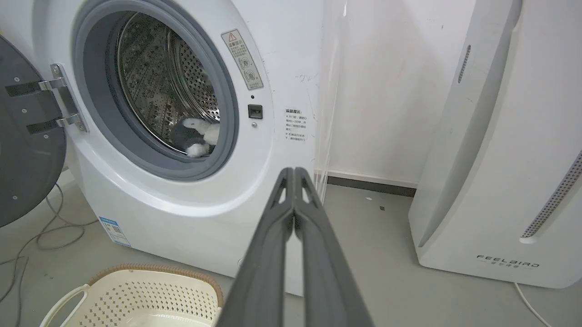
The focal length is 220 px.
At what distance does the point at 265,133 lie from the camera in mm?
364

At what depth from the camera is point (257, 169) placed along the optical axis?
40.4cm

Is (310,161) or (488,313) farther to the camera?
(488,313)

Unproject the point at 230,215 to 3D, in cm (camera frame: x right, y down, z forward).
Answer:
(-12.2, 11.0, 45.9)

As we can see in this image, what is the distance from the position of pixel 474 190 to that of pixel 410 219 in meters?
0.318

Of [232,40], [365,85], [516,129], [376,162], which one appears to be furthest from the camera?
[376,162]

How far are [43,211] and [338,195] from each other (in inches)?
46.98

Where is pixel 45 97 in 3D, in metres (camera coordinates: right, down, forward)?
(-0.472, -0.124, 0.409)

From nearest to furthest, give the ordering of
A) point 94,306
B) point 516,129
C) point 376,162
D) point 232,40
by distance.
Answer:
point 232,40, point 516,129, point 94,306, point 376,162

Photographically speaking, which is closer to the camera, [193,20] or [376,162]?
[193,20]

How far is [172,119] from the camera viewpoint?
0.636 m

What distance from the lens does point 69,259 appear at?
666mm

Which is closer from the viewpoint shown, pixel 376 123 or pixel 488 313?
pixel 488 313

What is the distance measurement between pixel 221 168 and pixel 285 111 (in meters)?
0.192

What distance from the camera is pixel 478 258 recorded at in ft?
1.862

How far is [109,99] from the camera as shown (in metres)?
0.474

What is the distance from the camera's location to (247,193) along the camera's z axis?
42.9 centimetres

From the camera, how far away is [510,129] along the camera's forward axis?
38.9cm

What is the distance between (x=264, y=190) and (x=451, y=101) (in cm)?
49.7

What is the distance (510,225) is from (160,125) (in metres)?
0.885

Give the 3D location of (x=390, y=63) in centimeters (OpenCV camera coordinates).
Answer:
(31.3, -30.7, 69.2)

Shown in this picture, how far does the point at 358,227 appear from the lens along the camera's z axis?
2.590ft

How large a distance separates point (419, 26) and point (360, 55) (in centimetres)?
17.5
